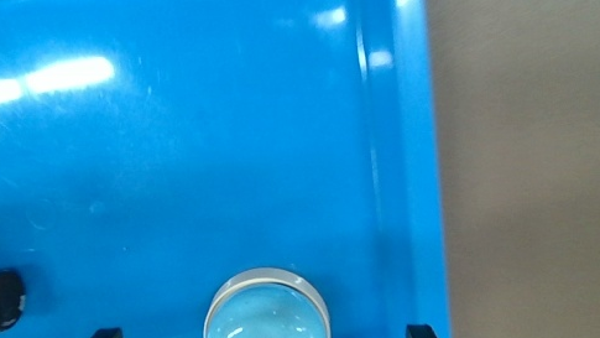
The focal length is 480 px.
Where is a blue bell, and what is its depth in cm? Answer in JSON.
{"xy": [266, 336], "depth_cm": 21.7}
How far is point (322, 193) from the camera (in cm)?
23.9
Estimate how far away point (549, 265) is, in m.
0.24
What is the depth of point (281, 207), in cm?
24.1
